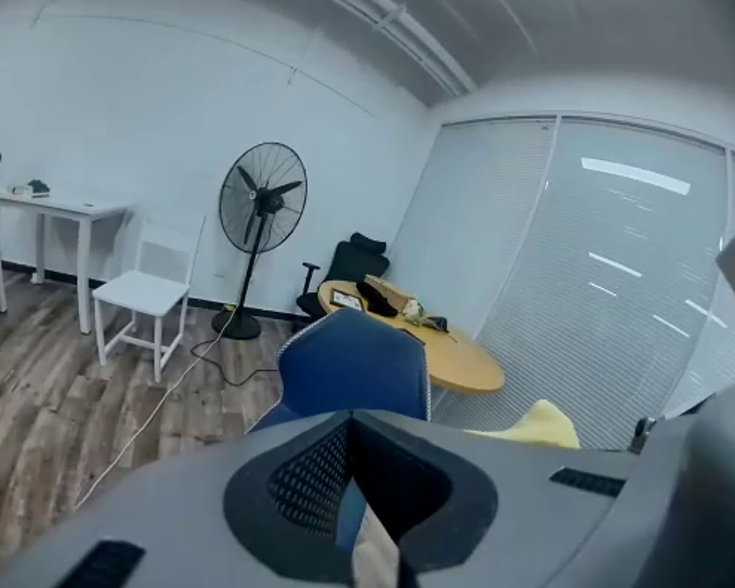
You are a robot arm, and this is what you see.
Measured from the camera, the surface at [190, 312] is 4.8ft away.
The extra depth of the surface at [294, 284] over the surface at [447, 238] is 1.2ft.
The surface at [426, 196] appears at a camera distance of 6.3ft.
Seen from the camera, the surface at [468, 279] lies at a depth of 4.8ft.
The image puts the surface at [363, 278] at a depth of 6.6ft.
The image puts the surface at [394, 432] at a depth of 0.3ft.
